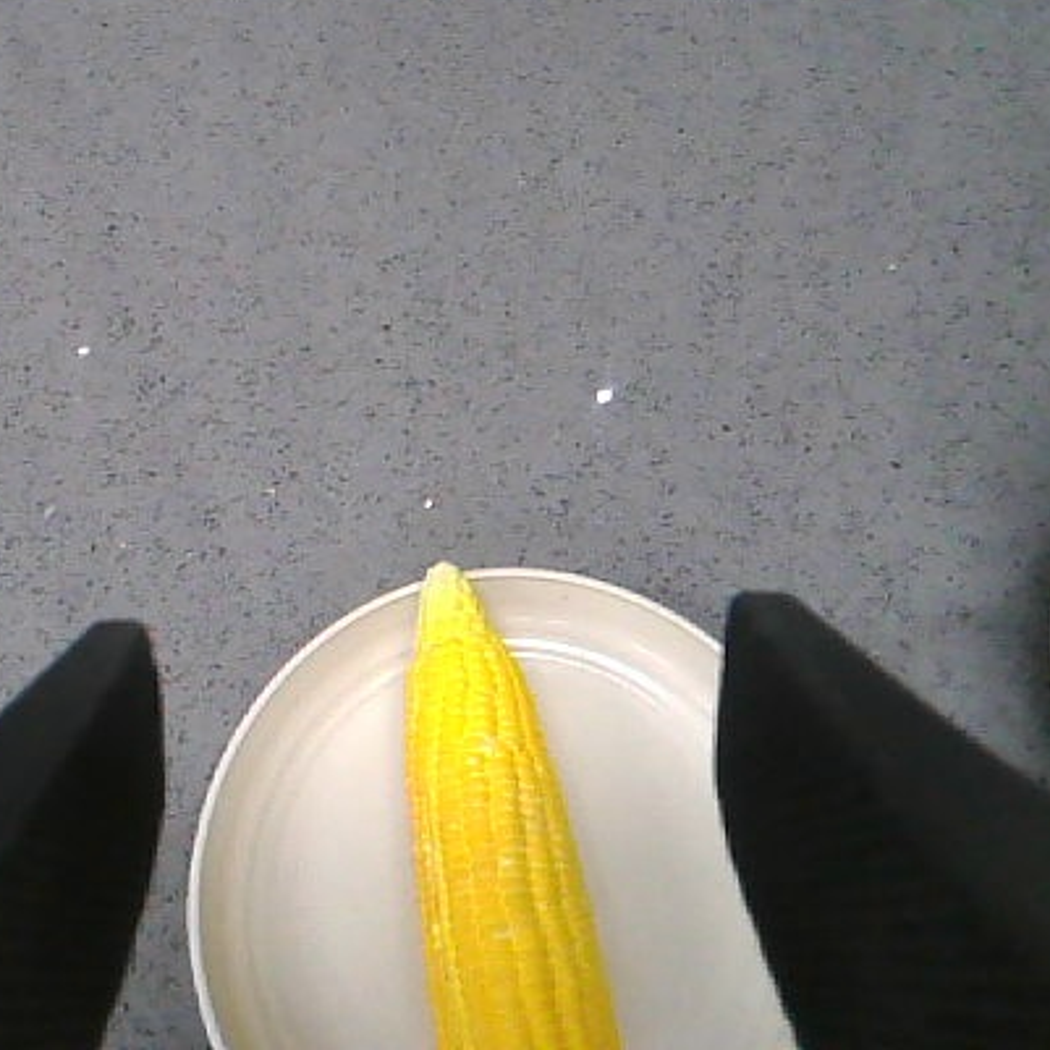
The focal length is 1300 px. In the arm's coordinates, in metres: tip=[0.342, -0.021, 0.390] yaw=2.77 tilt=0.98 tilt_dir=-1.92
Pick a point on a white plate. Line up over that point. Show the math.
White plate: at (320, 844)
Spot straight below the gripper: below the picture
Gap right in the picture ≈ -0.036 m
Gap up in the picture ≈ 0.065 m
Picture right, in the arm's axes = (cos(yaw), sin(yaw)) = (cos(2.77), sin(2.77)) = (-0.932, 0.363)
Picture up, in the arm's axes = (-sin(yaw), cos(yaw)) = (-0.363, -0.932)
Move = gap right · picture right + gap up · picture up = -0.036 · (-0.932, 0.363) + 0.065 · (-0.363, -0.932) = (0.010, -0.074) m
Goal = tip + move = (0.342, -0.021) + (0.010, -0.074) = (0.352, -0.095) m
Length of the move = √(0.010² + (-0.074)²) = 0.075 m
Already lined up (within 0.02 m)? 0.075 ≥ 0.02, so no
